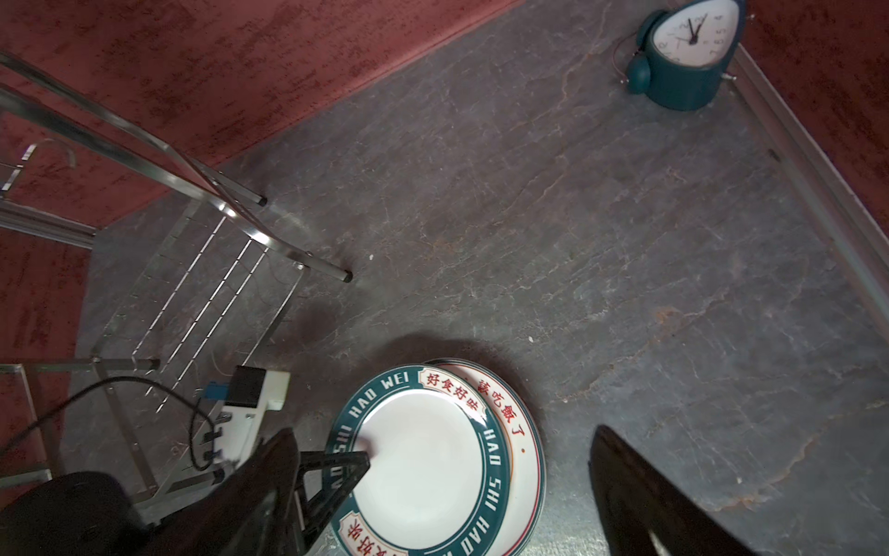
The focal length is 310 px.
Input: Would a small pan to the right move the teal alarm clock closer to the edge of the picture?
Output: no
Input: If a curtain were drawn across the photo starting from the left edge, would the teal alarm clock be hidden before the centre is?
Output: no
